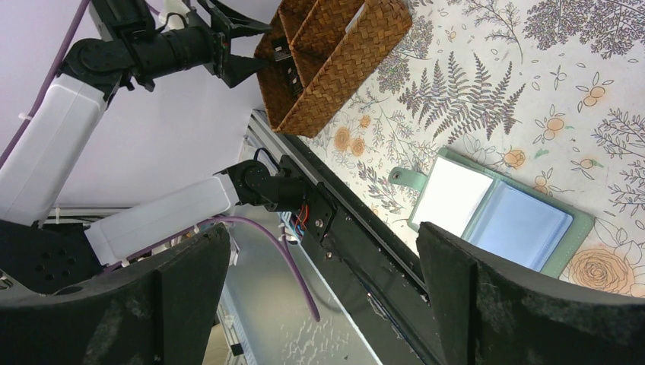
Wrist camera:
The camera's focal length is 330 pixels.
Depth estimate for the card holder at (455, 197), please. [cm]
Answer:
It's about 34.8 cm away.
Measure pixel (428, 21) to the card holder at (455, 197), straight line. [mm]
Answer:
About 219 mm apart.
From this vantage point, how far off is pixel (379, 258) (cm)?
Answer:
The camera is 44.8 cm from pixel (379, 258).
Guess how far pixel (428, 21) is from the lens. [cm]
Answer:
39.9 cm or so.
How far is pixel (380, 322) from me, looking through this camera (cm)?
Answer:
Its depth is about 43.9 cm.
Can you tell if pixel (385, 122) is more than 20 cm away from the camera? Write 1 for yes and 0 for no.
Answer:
1
